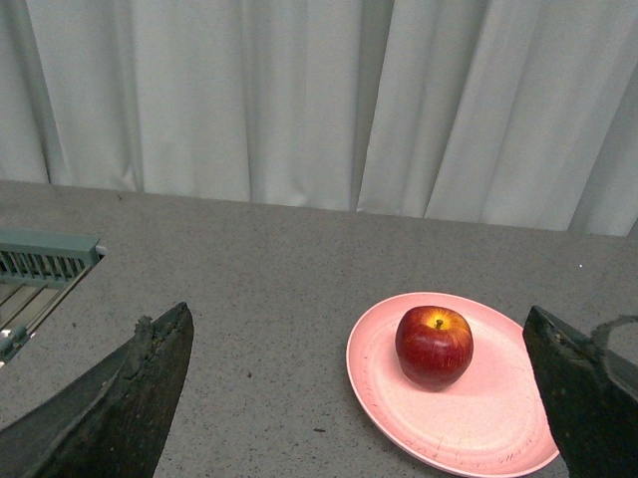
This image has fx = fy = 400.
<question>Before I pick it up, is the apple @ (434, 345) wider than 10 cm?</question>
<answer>No</answer>
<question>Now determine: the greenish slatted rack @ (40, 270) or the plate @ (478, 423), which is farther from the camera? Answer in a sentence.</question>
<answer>That would be the greenish slatted rack.</answer>
